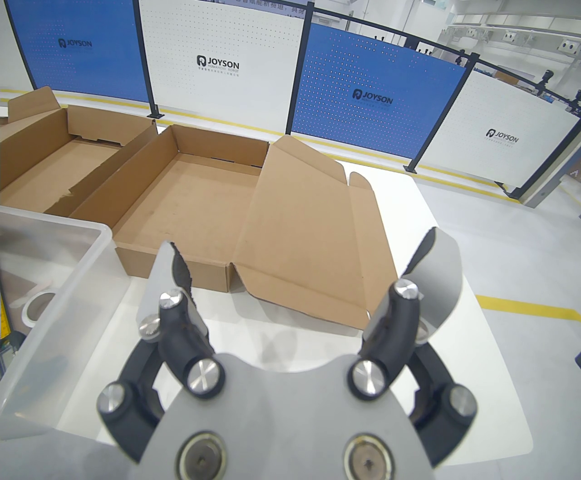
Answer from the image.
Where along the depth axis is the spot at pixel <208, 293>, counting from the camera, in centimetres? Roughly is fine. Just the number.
29
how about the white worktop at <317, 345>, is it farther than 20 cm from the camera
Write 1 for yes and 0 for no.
1
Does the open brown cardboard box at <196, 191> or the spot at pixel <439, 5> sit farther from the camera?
spot at pixel <439, 5>
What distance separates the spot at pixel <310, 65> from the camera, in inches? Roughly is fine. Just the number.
74
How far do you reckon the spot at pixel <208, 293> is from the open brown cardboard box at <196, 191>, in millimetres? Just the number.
216
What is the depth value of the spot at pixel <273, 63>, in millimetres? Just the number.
1909
